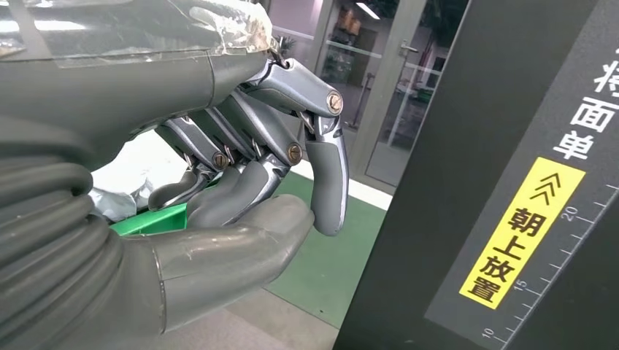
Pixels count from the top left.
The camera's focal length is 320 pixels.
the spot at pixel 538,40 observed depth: 14.2 cm
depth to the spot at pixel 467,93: 15.9 cm
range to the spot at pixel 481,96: 15.7 cm
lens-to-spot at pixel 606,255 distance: 15.5 cm
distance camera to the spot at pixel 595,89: 13.9 cm
